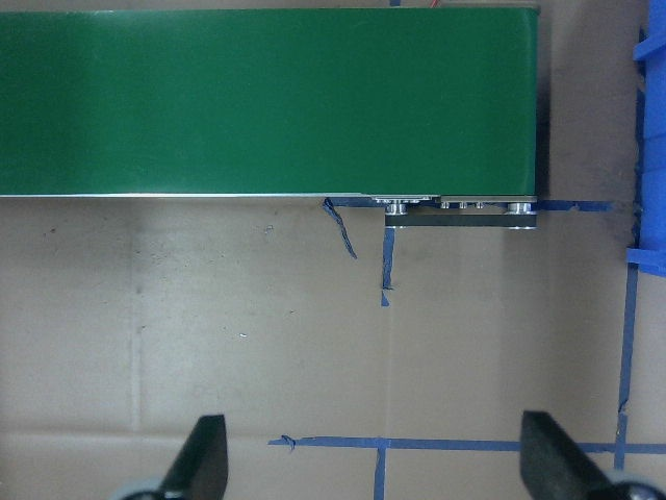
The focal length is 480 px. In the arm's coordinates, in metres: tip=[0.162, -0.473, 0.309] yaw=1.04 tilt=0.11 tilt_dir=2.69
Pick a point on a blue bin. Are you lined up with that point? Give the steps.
Blue bin: at (650, 255)
Where the gripper would land: (351, 309)
Offset right in the image ≈ 0.265 m
Offset up in the image ≈ 0.048 m
Image right, in the arm's axes = (cos(yaw), sin(yaw)) = (cos(1.04), sin(1.04)) = (0.506, 0.862)
Image up, in the arm's axes = (-sin(yaw), cos(yaw)) = (-0.862, 0.506)
Move = offset right × image right + offset up × image up = 0.265 × (0.506, 0.862) + 0.048 × (-0.862, 0.506) = (0.093, 0.253) m
New position = tip + move = (0.162, -0.473) + (0.093, 0.253) = (0.255, -0.220) m
Length of the move = √(0.093² + 0.253²) = 0.270 m
Lined up (within 0.02 m)? 0.270 ≥ 0.02, so no
